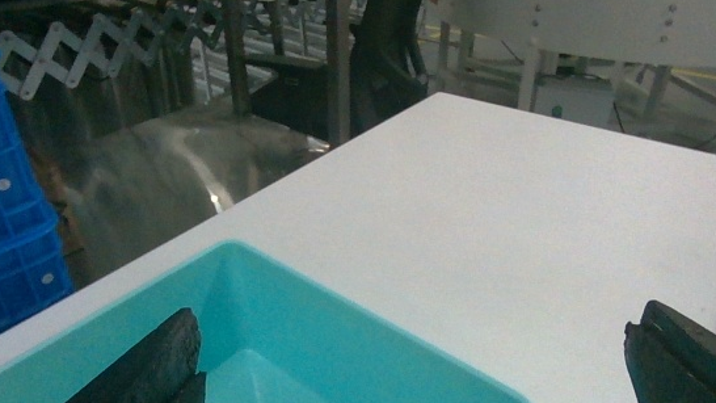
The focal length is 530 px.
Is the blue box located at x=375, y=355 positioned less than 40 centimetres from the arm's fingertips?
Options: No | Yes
Yes
